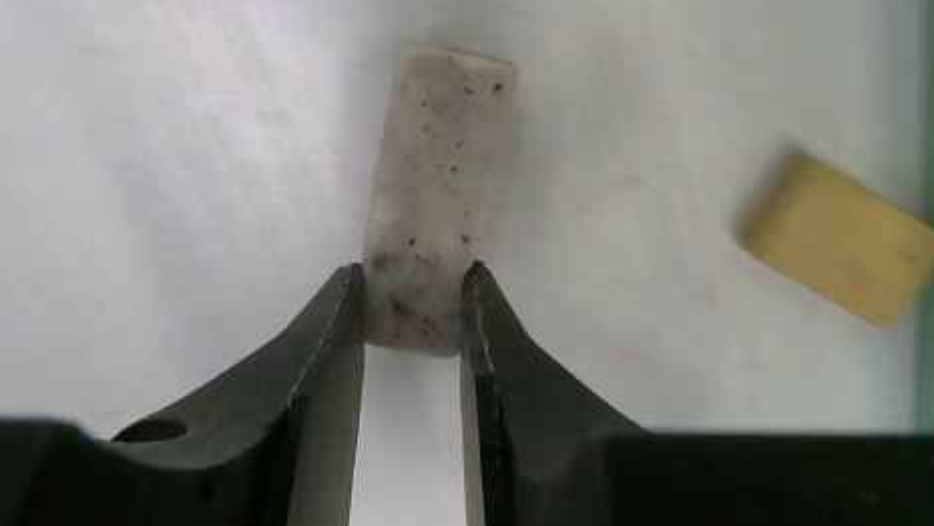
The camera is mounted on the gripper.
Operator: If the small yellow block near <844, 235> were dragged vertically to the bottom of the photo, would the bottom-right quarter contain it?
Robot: yes
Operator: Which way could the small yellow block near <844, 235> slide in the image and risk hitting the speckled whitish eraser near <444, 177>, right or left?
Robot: left
